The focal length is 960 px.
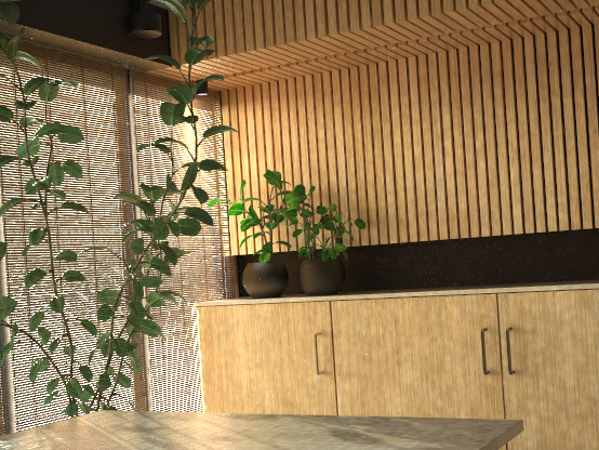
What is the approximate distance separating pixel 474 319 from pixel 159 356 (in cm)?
233

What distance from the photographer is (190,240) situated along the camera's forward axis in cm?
771

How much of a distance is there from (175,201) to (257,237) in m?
0.91

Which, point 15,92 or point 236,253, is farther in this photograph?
point 236,253

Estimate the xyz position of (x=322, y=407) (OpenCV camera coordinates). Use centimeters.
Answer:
(17, 137, 721)

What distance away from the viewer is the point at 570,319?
6.45 meters

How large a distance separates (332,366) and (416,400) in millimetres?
684

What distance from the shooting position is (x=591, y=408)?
20.9ft

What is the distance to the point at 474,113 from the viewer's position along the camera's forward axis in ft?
24.2

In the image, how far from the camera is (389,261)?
309 inches

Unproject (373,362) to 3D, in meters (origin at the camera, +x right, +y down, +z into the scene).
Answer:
(0.54, 1.01, 7.04)

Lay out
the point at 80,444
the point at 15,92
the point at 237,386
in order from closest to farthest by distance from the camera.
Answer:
the point at 80,444
the point at 15,92
the point at 237,386

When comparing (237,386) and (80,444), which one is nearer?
(80,444)

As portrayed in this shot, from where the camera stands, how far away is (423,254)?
7.73 m

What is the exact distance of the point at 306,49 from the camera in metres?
6.99

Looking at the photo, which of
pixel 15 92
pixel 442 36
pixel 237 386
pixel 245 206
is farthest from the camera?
pixel 245 206

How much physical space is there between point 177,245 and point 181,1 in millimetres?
2432

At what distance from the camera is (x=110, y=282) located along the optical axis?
22.0 ft

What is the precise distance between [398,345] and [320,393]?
73 cm

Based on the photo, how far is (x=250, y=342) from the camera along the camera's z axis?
7.48 meters

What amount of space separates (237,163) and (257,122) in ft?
1.29

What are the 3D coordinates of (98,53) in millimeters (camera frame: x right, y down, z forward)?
(-1389, -1187, 6607)
